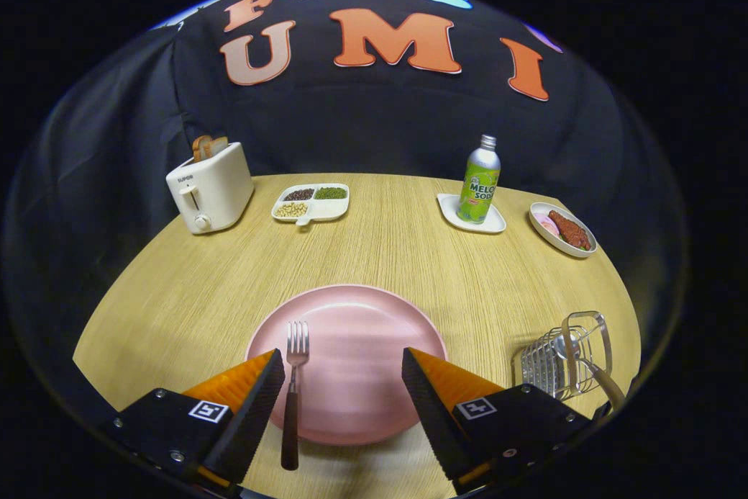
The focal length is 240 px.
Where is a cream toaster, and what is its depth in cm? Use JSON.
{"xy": [210, 184], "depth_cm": 35.7}
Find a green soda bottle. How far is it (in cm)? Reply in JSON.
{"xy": [482, 176], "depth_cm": 32.4}
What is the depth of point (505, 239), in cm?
36.8
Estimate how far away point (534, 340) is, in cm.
20.6
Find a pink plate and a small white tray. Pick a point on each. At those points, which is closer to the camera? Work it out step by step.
Pink plate: at (367, 323), depth ≈ 25.6 cm
Small white tray: at (325, 209), depth ≈ 44.9 cm
Compare the depths: 25.6 < 44.9
Answer: pink plate
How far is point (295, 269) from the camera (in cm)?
34.2
